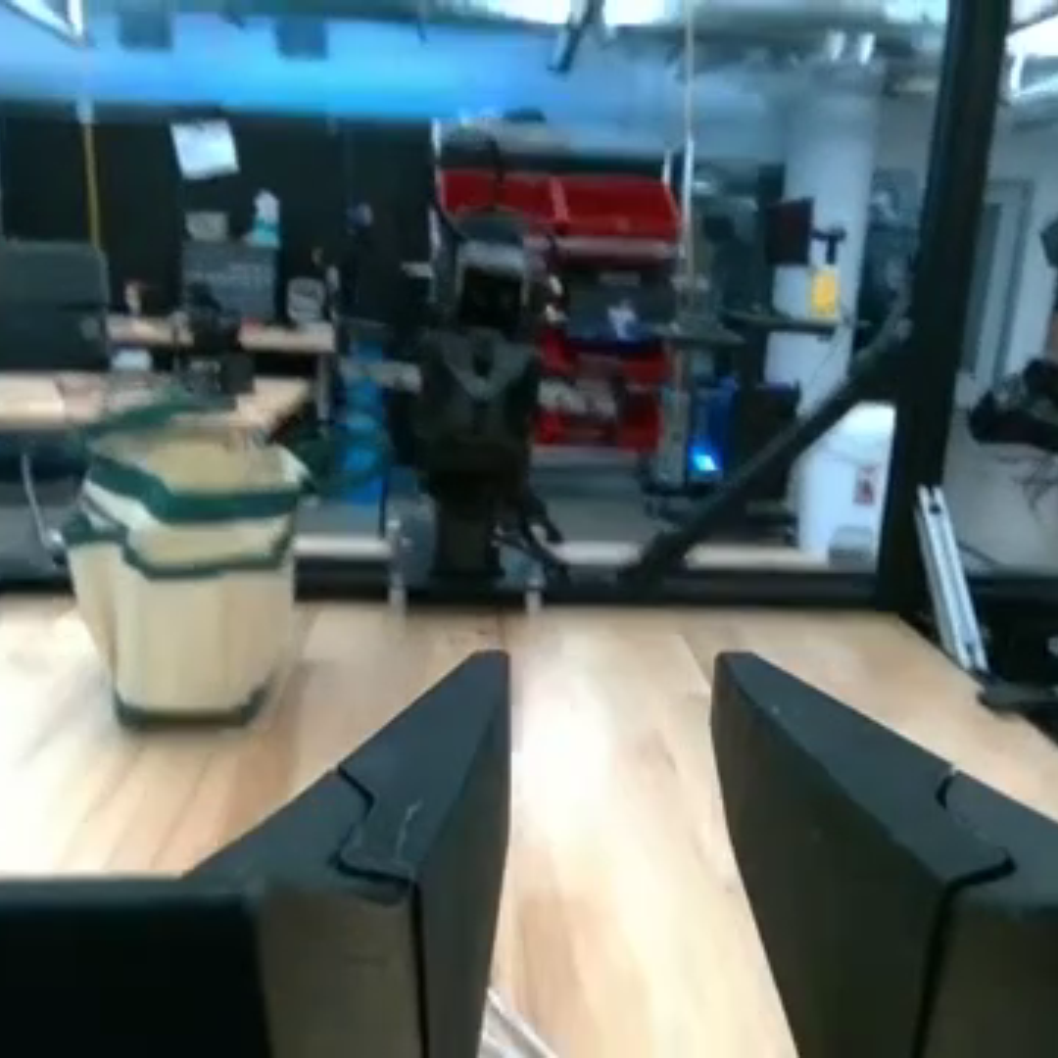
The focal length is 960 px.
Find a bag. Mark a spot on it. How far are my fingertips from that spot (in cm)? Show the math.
Where the fingertips would meet: pixel (619, 704), depth ≈ 11.0 cm
Bag: pixel (180, 530), depth ≈ 49.3 cm
Ahead = object depth − fingertip depth = 49.3 − 11.0 = 38.3 cm
Right of the fingertips ≈ -19.2 cm
Down from the fingertips ≈ -2.3 cm
Distance = √(ahead² + right² + down²) = √(38.3² + (-19.2)² + (-2.3)²) = 42.9 cm
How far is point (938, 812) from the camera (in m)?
0.07
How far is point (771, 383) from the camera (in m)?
4.11
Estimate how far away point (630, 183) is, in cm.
457.2
